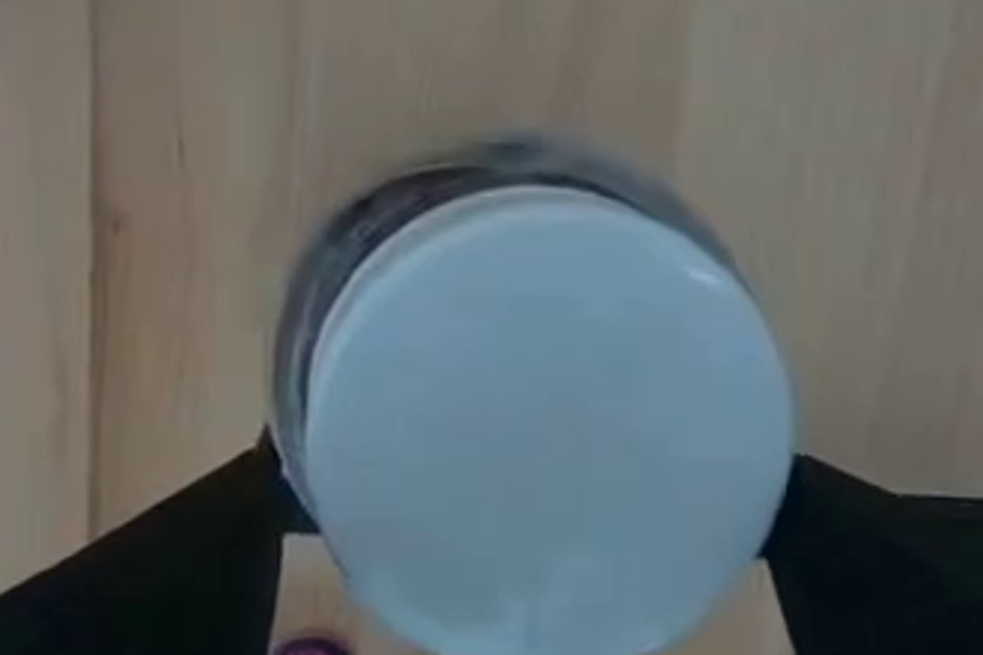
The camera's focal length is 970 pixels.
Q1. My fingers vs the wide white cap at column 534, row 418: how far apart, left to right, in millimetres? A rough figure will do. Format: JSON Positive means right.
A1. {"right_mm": -2}

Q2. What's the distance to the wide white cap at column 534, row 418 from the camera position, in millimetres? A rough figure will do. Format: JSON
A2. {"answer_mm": 95}

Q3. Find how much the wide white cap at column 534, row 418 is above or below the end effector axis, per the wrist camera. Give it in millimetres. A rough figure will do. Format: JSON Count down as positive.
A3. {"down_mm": -16}

